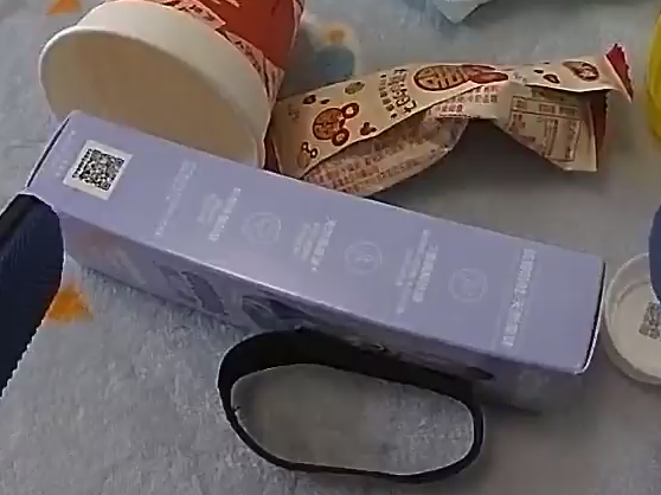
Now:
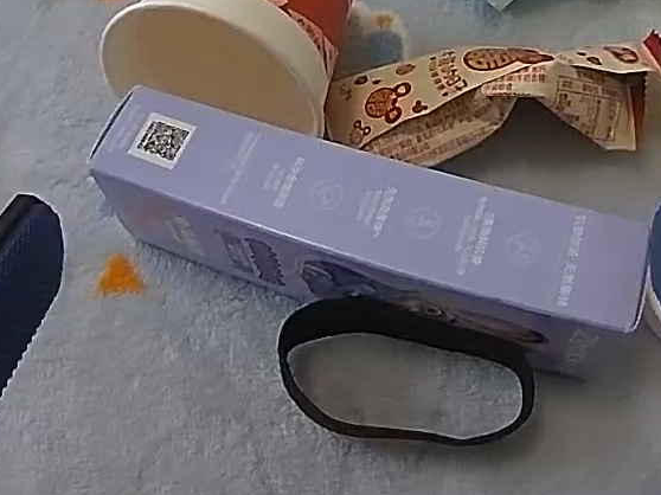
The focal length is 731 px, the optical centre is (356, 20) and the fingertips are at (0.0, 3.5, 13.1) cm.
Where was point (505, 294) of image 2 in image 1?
[447, 334]
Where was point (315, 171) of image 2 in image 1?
[252, 202]
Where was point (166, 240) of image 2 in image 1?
[109, 267]
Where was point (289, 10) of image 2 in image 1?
[226, 32]
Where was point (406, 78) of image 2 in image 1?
[355, 98]
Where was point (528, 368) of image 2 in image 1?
[479, 402]
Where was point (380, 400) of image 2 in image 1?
[327, 435]
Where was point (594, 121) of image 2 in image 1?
[551, 142]
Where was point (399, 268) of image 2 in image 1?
[338, 305]
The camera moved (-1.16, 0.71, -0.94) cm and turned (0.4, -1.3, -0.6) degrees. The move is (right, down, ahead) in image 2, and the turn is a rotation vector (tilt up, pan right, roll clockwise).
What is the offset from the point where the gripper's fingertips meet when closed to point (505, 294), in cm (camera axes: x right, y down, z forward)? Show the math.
Same point in image 1: (447, 334)
Lens distortion: too large to triangulate
Estimated depth ≈ 16.0 cm
Right of the camera ≈ 3.5 cm
Down from the camera ≈ 6.4 cm
From the fingertips = (right, down, depth) - fingertips = (3.5, 6.4, 16.0) - (0.0, 3.5, 13.1) = (3.5, 2.9, 2.9) cm
Between the fingers? no
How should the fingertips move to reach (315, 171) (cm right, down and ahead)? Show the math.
Same point in image 1: (252, 202)
Lens distortion: small
Corrected for the turn = (252, 202) rotated by (-0.4, 1.3, 0.6) degrees = (267, 206)
Parallax in x = 267 - 315 = -48 px
Pixels from centre = 267 - 356 = -89 px
Depth = (focal length × move right - pixels from centre × move ahead) / parallax = (731 × (-1.16) - (-89) × (-0.94)) / (-48) = (-847.96 - 83.66) / (-48) = -931.62 / (-48) = 19.4 cm
Right of the camera = (x - centre x) × depth / focal length = (315 - 356) × 19.4 / 731 = -1.1 cm
Down from the camera = (y - centre y) × depth / focal length = (171 - 20) × 19.4 / 731 = 4.0 cm
From the fingertips = (right, down, depth) - fingertips = (-1.1, 4.0, 19.4) - (0.0, 3.5, 13.1) = (-1.1, 0.5, 6.3) cm
Between the fingers? no
